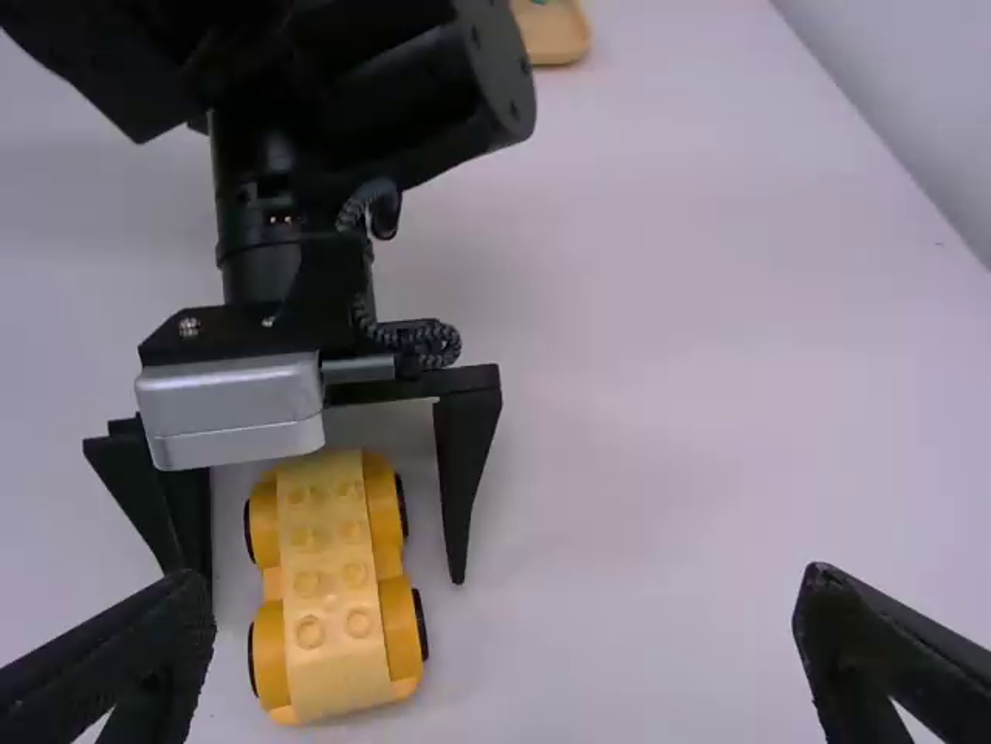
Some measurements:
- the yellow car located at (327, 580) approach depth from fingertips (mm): 85
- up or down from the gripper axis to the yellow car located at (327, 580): down
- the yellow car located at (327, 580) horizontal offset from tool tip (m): left by 0.059
